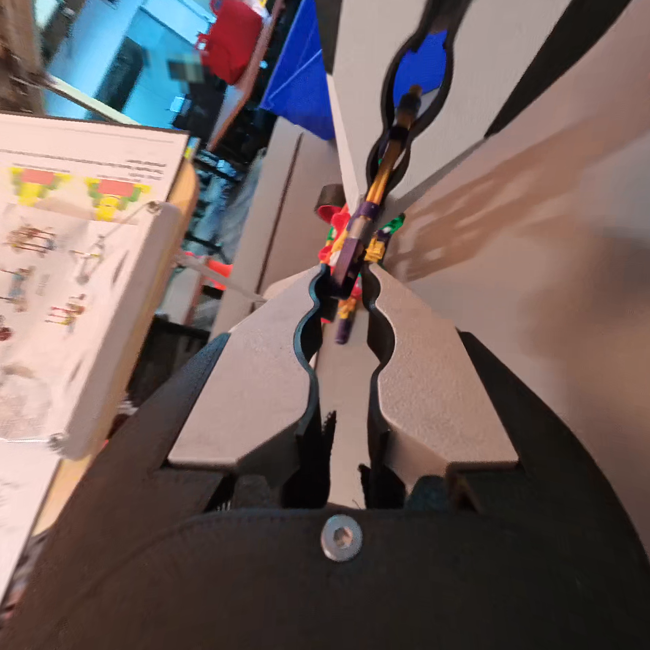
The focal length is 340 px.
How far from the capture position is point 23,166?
348 mm

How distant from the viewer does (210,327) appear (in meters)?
3.763

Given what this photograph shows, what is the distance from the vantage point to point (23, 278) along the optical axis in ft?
1.008

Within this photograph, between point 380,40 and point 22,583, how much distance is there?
0.415 meters

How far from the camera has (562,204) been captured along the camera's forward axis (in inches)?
7.35

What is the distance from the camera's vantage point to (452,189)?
261 mm

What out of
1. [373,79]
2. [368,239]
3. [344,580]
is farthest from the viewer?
[368,239]

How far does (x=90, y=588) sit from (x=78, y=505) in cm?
1.5

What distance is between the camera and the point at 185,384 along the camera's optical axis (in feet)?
0.269

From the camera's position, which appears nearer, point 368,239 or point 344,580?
point 344,580

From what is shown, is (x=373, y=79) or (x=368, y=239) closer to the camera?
(x=373, y=79)

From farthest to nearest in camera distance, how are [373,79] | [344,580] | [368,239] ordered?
1. [368,239]
2. [373,79]
3. [344,580]

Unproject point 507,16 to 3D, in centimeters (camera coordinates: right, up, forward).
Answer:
(5.2, 8.7, 8.7)

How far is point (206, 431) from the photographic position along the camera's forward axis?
72 mm

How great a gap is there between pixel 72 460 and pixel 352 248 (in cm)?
27.3

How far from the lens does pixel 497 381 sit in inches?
3.09

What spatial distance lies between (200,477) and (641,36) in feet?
0.988

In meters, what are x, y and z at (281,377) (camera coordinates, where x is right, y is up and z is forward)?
(-0.010, -0.012, 0.082)

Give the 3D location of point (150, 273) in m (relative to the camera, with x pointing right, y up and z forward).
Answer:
(-0.146, 0.045, 0.294)

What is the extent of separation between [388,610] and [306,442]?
3.4 centimetres

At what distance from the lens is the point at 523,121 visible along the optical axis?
223mm
